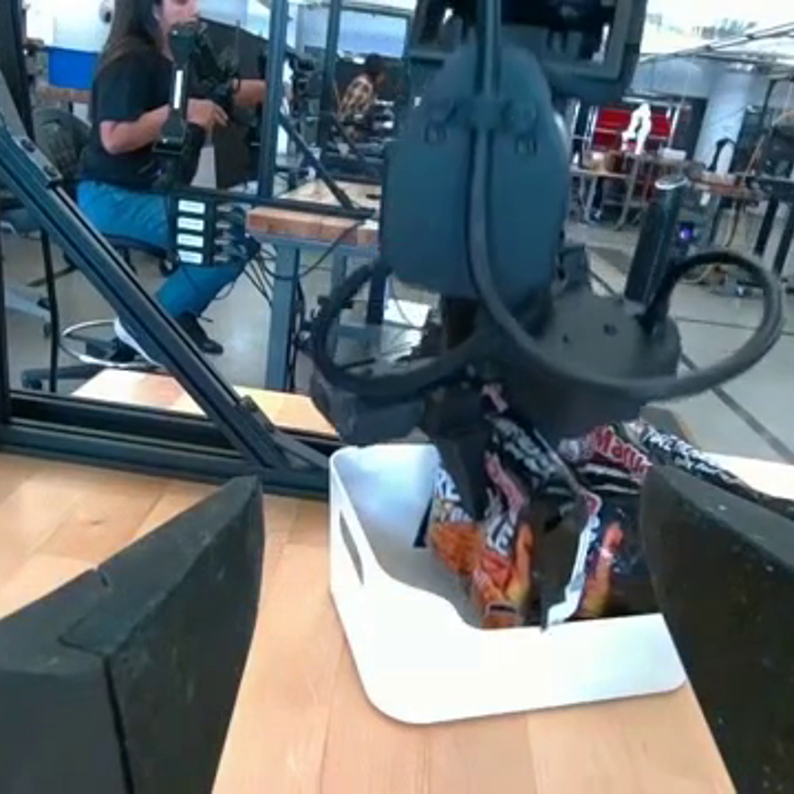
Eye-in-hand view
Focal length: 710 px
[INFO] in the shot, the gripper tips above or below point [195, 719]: above
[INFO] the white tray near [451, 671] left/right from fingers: right by 2.3 centimeters
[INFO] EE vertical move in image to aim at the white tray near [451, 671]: down
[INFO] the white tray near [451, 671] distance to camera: 31.2 centimeters
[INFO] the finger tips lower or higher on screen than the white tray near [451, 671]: higher
